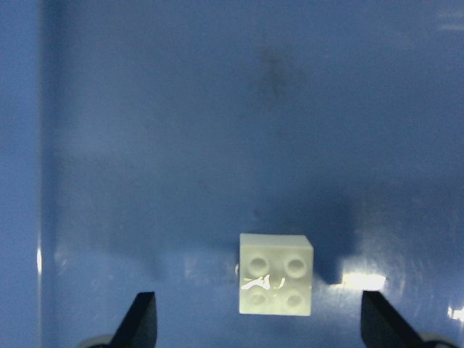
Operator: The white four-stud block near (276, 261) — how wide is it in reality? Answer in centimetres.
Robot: Just about 3.2 centimetres.
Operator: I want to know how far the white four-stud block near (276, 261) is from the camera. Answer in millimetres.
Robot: Somewhere near 152 millimetres.
